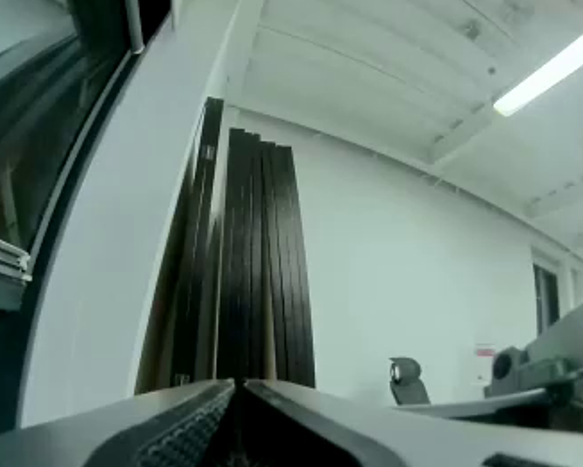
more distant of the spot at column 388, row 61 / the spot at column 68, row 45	spot at column 388, row 61
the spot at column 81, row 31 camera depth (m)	0.453
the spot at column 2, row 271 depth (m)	0.348
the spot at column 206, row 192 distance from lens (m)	0.785
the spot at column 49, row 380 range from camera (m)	0.408
